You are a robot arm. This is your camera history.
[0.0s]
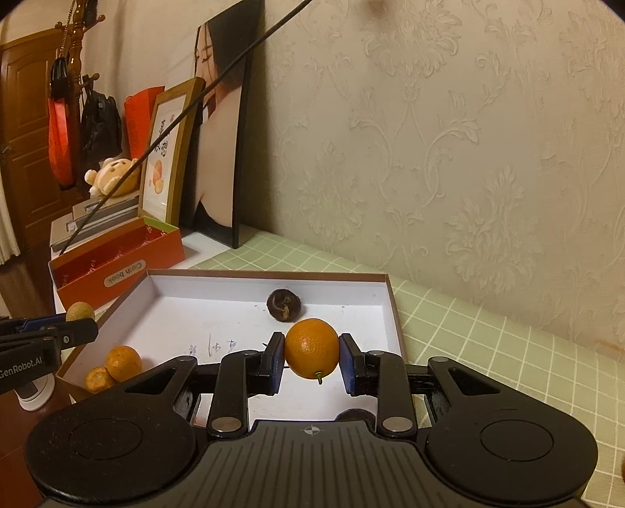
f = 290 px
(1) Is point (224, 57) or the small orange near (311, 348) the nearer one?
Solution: small orange near (311, 348)
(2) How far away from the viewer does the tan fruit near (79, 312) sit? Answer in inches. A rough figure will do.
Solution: 7
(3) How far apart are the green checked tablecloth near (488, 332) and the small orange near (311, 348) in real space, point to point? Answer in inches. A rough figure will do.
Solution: 11
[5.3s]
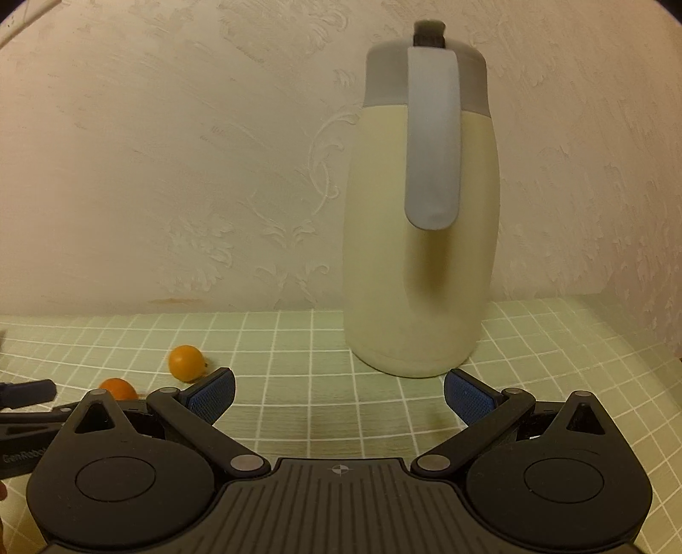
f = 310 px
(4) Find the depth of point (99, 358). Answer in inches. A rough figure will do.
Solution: 11
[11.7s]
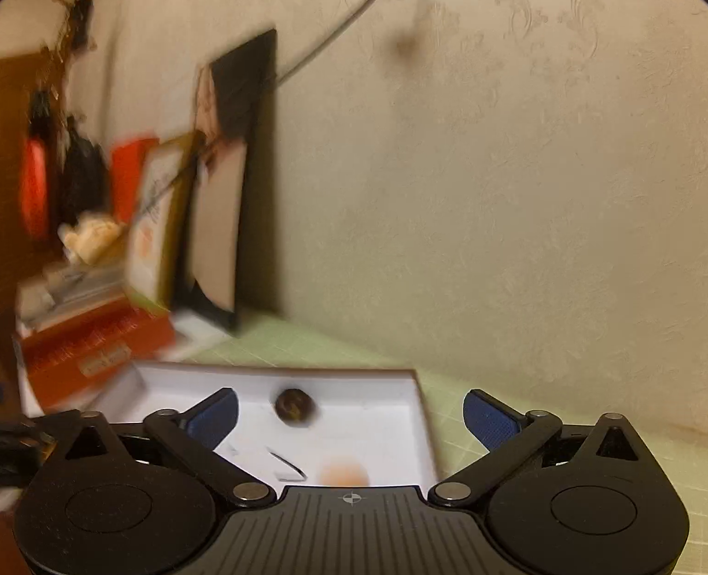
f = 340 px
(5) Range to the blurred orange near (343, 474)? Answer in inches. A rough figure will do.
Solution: 10
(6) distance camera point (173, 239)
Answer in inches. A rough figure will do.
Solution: 21
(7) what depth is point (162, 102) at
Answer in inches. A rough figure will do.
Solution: 27
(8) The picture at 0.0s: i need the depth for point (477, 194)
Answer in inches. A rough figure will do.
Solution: 12
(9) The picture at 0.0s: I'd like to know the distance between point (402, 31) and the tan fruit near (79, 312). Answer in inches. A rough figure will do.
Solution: 18
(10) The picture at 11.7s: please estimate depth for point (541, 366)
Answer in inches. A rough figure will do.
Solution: 14
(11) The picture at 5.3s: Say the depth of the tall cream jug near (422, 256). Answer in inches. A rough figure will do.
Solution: 8
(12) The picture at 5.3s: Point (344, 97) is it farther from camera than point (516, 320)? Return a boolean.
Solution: false
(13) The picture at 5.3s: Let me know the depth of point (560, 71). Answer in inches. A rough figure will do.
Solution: 10
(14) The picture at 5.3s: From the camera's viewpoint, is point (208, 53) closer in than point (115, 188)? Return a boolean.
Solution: true
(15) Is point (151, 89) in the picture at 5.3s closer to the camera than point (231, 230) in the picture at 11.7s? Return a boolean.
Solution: true
